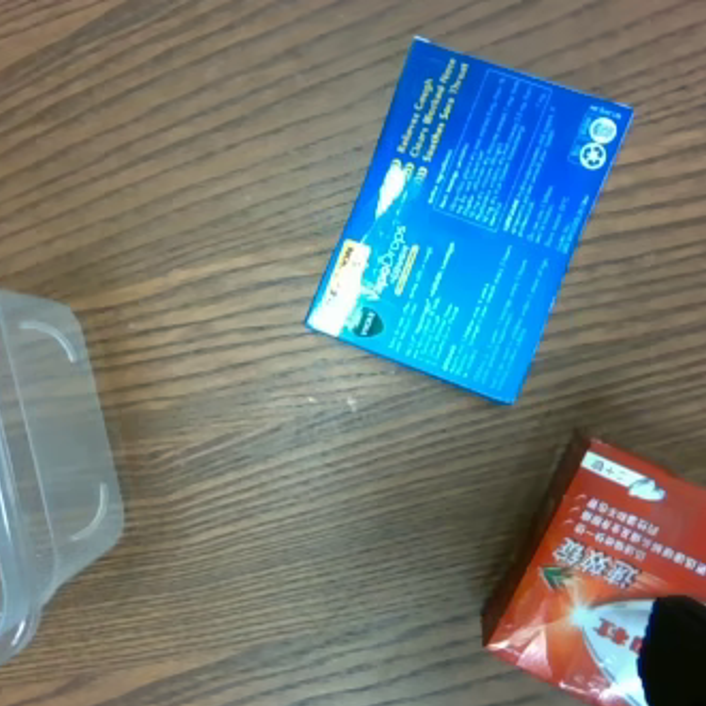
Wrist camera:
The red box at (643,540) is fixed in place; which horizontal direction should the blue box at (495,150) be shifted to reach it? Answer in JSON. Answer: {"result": "right"}
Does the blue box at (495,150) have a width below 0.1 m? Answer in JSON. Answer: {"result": true}
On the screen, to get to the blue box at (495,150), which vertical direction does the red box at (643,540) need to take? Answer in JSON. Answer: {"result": "up"}
